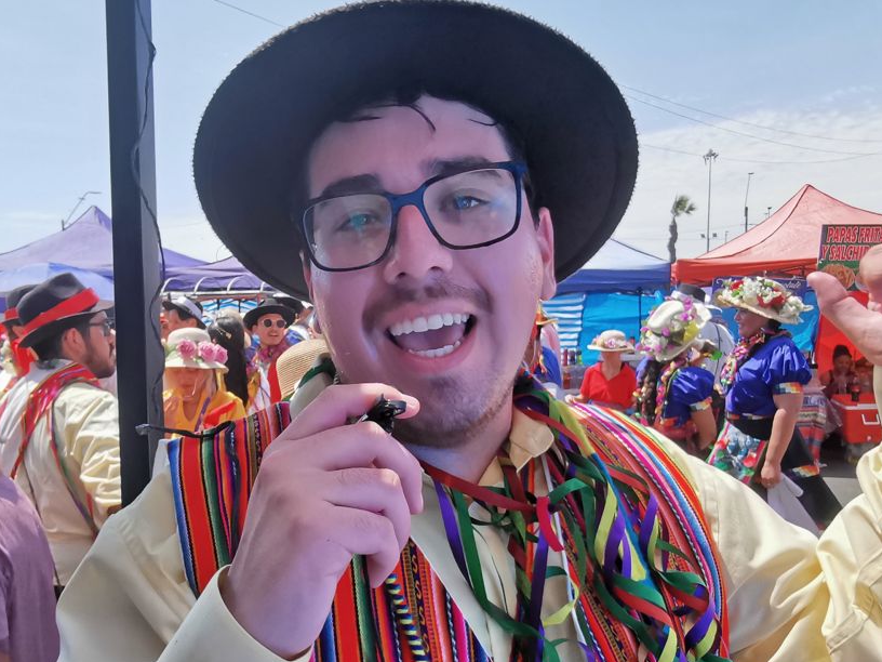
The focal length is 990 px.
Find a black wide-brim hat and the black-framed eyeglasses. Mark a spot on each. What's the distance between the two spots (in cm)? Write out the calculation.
Black wide-brim hat: pixel (406, 64), depth ≈ 69.1 cm
Black-framed eyeglasses: pixel (436, 202), depth ≈ 65.0 cm
Gap across the image ≈ 10.7 cm
Depth gap = 69.1 - 65.0 = 4.1 cm
Straight-line distance = √(gap across the image² + depth gap²) = √(10.7² + 4.1²) = 11.5 cm
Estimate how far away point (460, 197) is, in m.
0.656
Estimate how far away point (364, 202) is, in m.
0.657
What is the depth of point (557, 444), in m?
0.691
